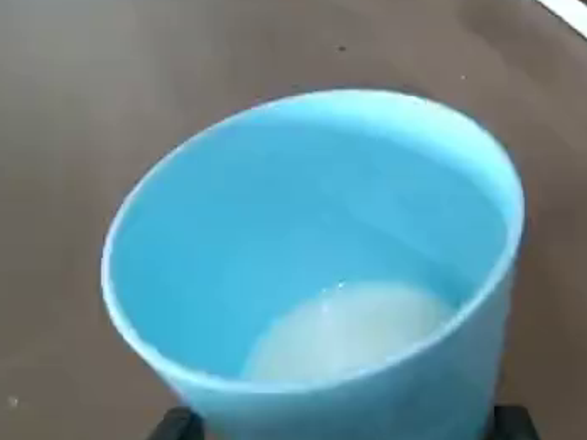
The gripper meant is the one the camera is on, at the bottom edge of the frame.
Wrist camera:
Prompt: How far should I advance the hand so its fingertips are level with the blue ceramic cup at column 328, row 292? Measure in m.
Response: Estimated 0.030 metres.

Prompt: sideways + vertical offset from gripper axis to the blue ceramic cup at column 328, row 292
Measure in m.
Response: The gripper should go 0.008 metres to the left and 0.024 metres up.

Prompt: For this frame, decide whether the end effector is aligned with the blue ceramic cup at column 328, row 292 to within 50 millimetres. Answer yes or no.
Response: yes

